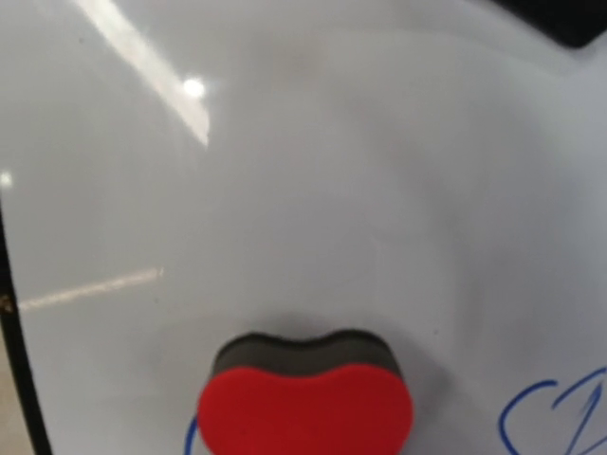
For the spot at (399, 177) versus the eraser located at (305, 409), the deeper object is the spot at (399, 177).
The distance between the camera and the spot at (221, 158) comes out to 10.0 cm.
In camera coordinates, the spot at (191, 333) has a depth of 10.3 cm.
In camera coordinates, the spot at (346, 172) has a depth of 10.2 cm.
Seen from the camera, the spot at (436, 154) lies at a depth of 10.3 cm.
The camera depth at the spot at (228, 15) is 9.2 cm.
